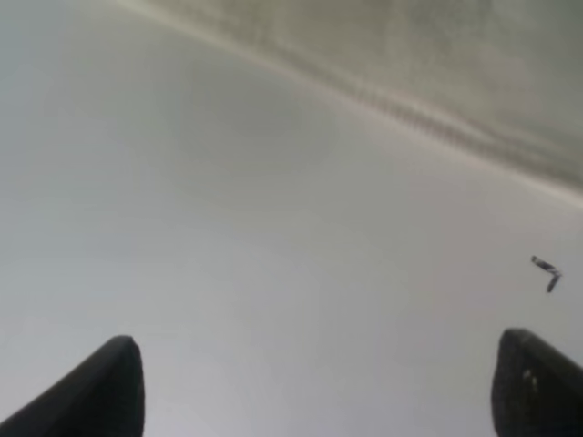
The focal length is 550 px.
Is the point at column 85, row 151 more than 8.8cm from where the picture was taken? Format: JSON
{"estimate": true}
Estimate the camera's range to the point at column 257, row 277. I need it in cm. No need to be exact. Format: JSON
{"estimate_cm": 17}
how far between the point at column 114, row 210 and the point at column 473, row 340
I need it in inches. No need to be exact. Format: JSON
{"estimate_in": 5}
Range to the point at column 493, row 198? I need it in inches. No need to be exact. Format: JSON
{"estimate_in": 6}
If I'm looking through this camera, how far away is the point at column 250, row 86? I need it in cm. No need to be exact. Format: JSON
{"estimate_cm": 15}
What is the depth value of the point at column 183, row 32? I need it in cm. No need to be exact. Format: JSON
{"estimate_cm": 15}
